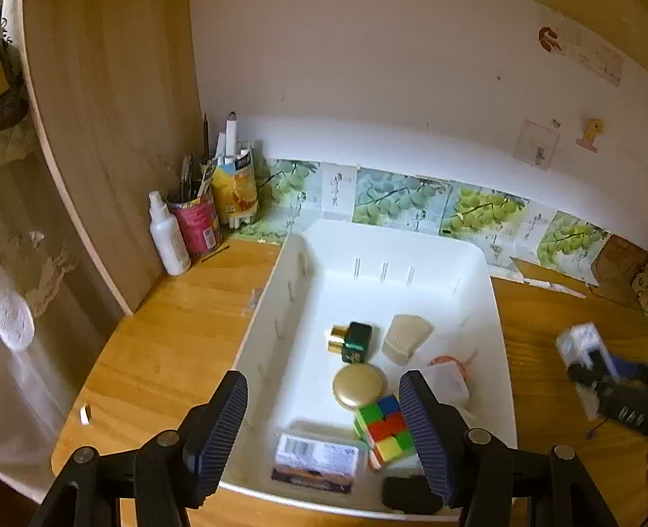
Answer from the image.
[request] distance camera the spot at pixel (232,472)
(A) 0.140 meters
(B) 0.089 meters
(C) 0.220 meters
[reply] (C)
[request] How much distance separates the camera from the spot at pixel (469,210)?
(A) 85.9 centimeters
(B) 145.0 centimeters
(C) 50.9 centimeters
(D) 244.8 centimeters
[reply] (C)
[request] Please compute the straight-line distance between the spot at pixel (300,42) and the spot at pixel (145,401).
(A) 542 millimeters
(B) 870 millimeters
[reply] (A)
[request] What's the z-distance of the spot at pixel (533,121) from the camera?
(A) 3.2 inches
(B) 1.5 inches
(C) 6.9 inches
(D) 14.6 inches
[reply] (D)
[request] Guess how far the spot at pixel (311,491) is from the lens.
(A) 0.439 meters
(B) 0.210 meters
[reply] (B)
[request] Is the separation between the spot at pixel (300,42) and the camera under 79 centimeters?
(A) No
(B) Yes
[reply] (B)
